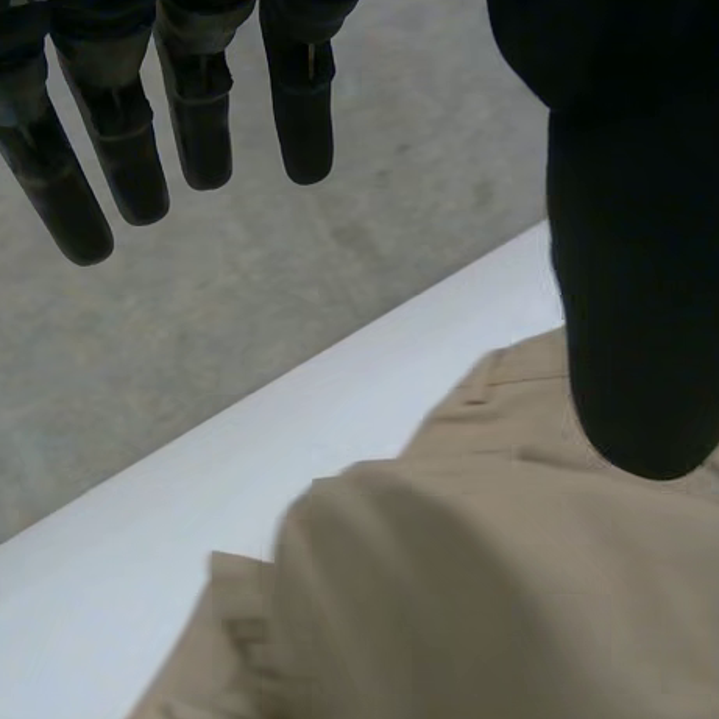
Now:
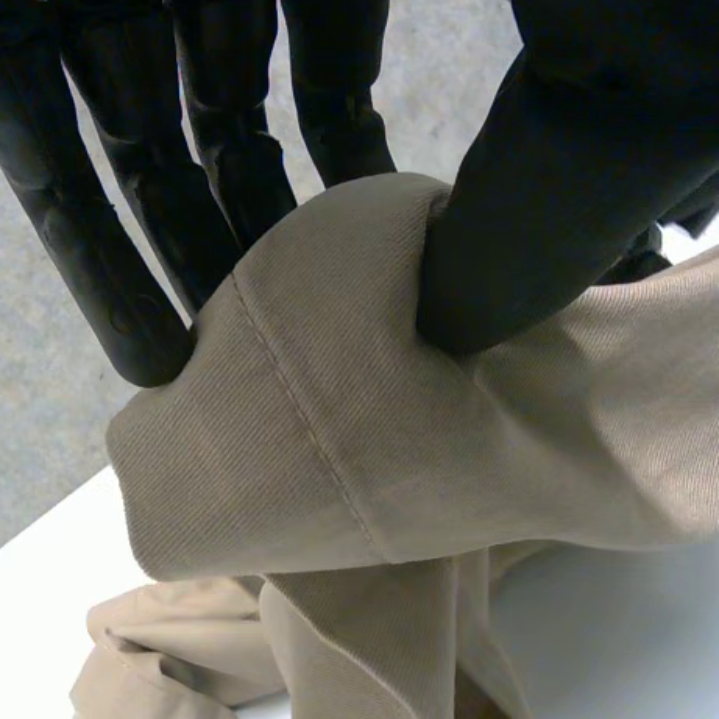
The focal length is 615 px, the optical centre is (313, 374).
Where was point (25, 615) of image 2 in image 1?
[65, 602]
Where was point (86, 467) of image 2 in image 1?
[153, 437]
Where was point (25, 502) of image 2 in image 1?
[84, 467]
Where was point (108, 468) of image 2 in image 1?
[176, 442]
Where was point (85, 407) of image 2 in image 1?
[159, 371]
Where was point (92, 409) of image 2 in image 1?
[167, 374]
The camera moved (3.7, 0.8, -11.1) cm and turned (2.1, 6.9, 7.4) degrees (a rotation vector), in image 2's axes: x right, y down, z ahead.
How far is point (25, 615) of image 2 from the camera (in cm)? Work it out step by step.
In image 1: (65, 602)
Lens distortion: small
With the camera's turn undone = (65, 602) rotated by (-2.1, -6.9, -7.4) degrees = (6, 679)
Parallax in y = 679 - 615 = 64 px
Pixels from centre = 679 - 374 = 305 px
Depth = (focal length * move down - pixels from centre * move ahead) / parallax = (615 * 0.8 - 305 * (-11.1)) / 64 = (492 - (-3385.5)) / 64 = 3877.5 / 64 = 60.6 cm
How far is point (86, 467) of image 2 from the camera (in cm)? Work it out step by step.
In image 1: (153, 437)
Lens distortion: small
With the camera's turn undone = (153, 437) rotated by (-2.1, -6.9, -7.4) degrees = (82, 489)
Parallax in y = 489 - 467 = 22 px
Pixels from centre = 489 - 374 = 115 px
Depth = (focal length * move down - pixels from centre * move ahead) / parallax = (615 * 0.8 - 115 * (-11.1)) / 22 = (492 - (-1276.5)) / 22 = 1768.5 / 22 = 80.4 cm
